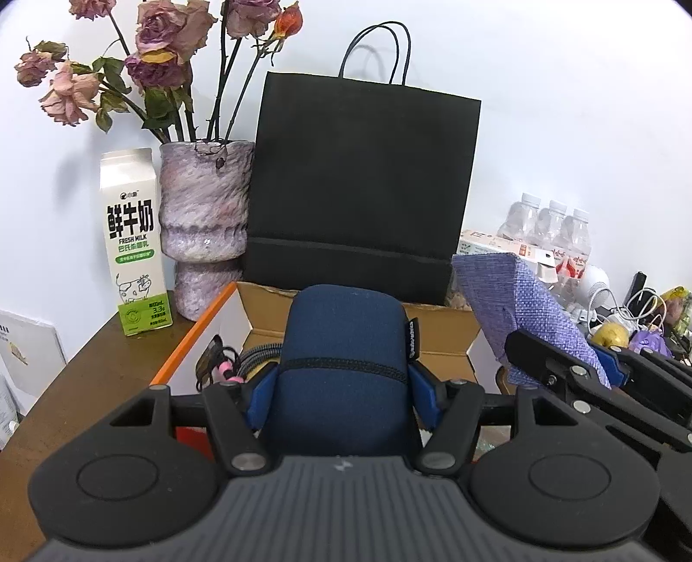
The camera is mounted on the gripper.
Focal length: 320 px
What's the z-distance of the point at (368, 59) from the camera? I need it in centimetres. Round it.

38 centimetres

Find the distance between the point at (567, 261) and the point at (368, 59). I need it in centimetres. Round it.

46 centimetres

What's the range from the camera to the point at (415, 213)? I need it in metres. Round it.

0.36 metres

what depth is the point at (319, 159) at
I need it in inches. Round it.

13 inches

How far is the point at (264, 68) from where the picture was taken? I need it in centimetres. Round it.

38 centimetres

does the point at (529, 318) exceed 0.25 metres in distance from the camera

no

